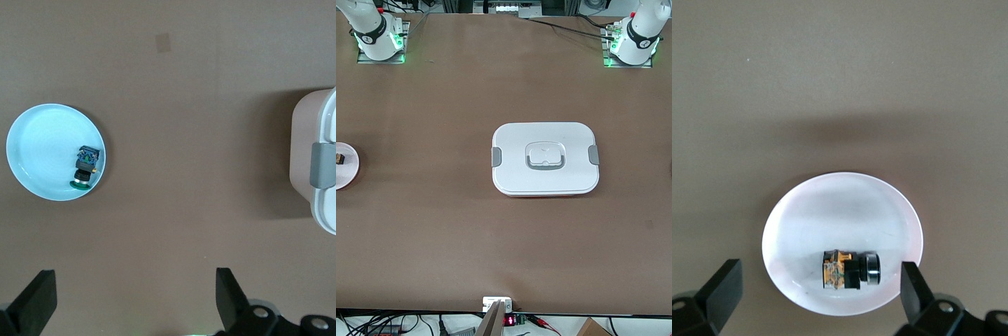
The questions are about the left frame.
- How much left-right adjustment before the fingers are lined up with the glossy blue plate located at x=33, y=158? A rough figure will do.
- 22 centimetres to the left
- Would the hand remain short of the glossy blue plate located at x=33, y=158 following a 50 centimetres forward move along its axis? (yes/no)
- no
